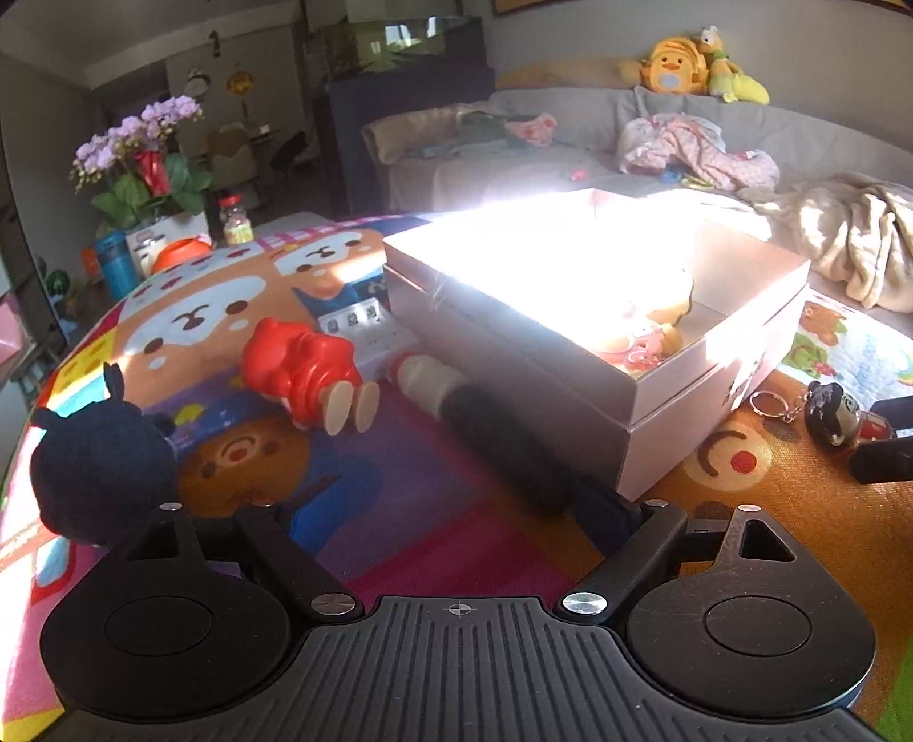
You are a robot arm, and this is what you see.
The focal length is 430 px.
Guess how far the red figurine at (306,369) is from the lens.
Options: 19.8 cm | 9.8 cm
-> 19.8 cm
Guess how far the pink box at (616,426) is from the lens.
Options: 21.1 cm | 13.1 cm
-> 13.1 cm
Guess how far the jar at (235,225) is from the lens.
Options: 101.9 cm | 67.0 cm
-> 101.9 cm
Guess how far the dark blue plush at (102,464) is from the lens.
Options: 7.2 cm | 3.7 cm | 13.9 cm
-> 13.9 cm
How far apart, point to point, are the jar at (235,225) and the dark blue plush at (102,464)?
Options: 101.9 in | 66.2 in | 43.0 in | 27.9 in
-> 43.0 in
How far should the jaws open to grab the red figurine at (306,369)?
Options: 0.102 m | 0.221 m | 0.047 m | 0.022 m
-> 0.047 m
